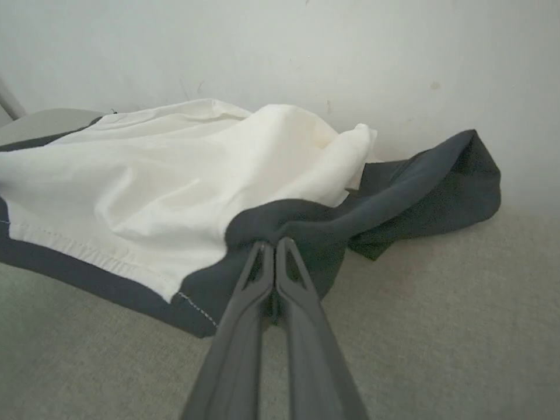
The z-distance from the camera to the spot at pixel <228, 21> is 15.0 in.
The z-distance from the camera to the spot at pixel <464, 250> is 7.9 in.
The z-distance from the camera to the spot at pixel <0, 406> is 6.1 in.
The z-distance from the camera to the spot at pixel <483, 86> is 11.9 in.
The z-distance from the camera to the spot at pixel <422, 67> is 12.5 in.
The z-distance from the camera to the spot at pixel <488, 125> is 12.9 in.
